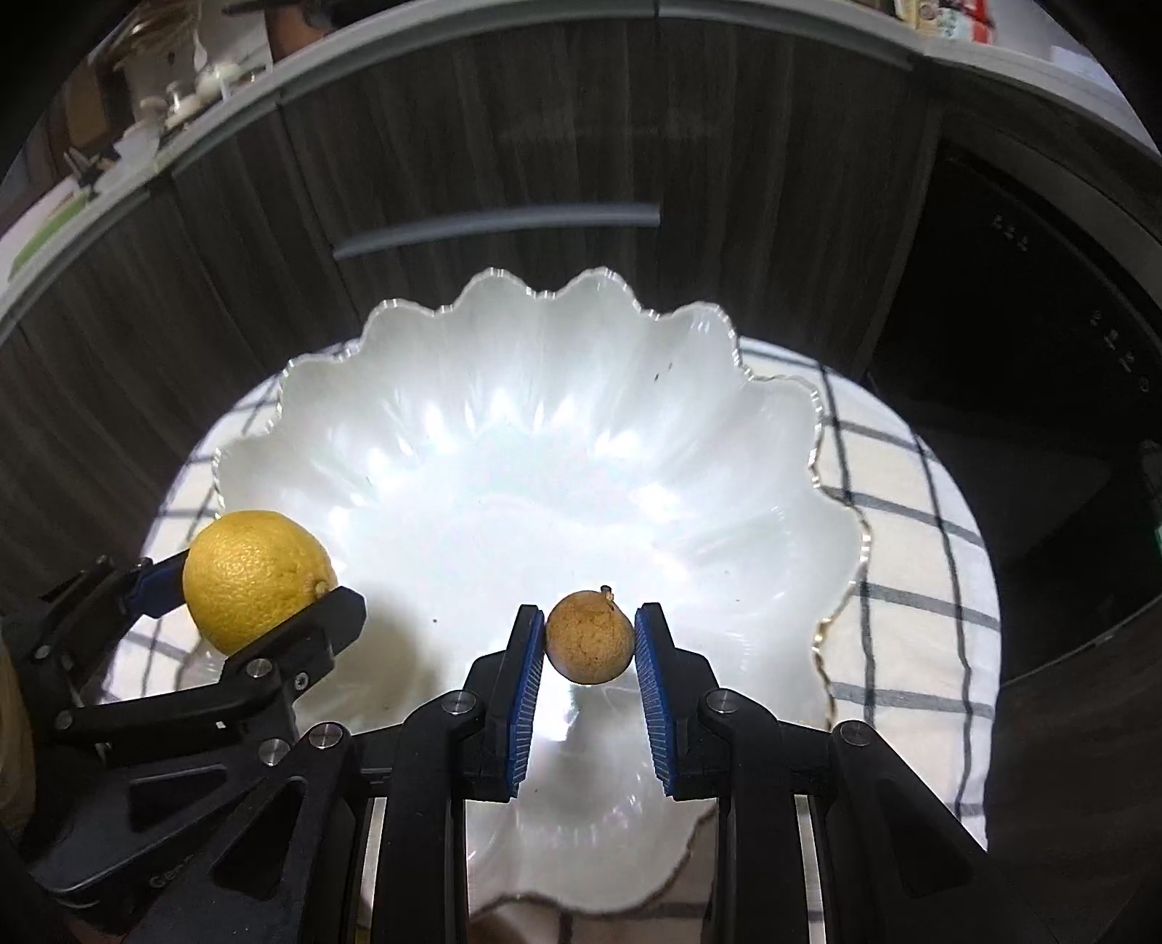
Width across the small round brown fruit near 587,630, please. 2.4 cm
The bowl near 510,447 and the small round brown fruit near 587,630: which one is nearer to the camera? the small round brown fruit
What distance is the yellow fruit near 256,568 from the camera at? 10.7 cm
